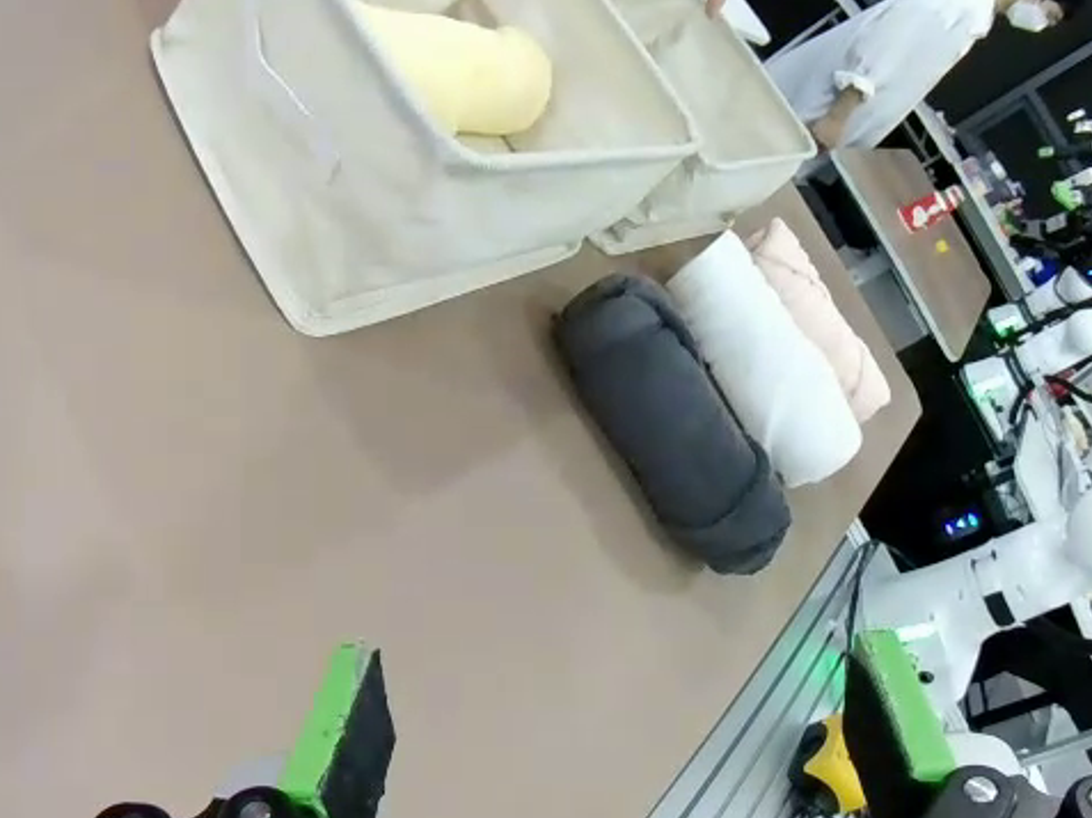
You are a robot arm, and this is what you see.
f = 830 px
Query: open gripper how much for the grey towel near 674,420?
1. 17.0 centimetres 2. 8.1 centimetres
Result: 2
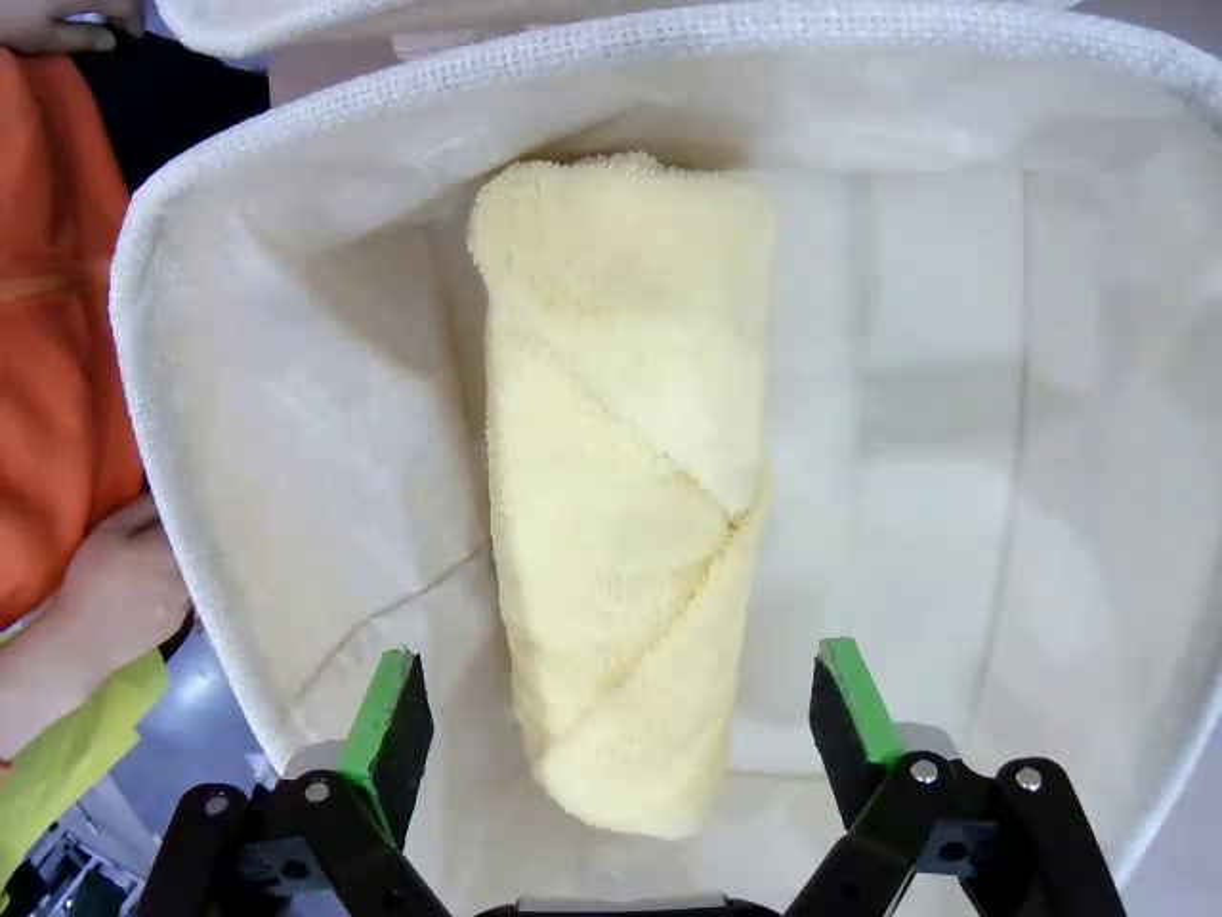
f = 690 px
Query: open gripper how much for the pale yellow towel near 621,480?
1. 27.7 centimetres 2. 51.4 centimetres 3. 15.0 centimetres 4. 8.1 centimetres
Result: 4
